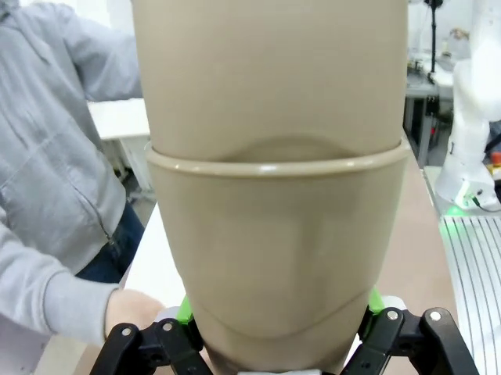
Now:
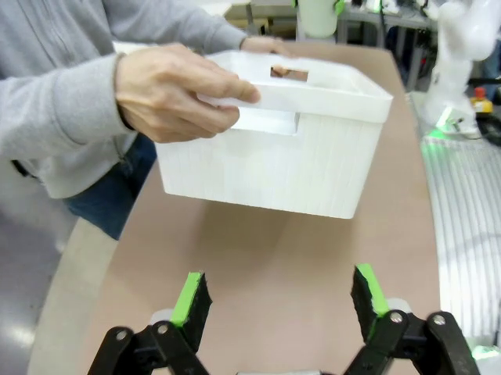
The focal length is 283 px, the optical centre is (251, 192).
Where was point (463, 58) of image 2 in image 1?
[479, 122]
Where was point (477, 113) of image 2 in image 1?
[496, 181]
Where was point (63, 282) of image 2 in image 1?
[56, 354]
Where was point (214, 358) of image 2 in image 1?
out of view
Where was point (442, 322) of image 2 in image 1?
on the gripper
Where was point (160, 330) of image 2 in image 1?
on the gripper
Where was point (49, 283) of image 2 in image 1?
[42, 352]
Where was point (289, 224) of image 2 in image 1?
hidden
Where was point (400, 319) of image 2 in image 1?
on the gripper
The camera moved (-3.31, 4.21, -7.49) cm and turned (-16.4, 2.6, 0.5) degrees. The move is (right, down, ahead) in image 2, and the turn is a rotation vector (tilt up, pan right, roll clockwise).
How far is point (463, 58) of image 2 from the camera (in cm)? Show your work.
Same point in image 1: (479, 122)
Lens distortion: too large to triangulate
Depth by eye: about 58.8 cm
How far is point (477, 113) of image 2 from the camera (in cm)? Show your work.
Same point in image 1: (496, 181)
Lens distortion: too large to triangulate
Depth by eye: about 77.5 cm
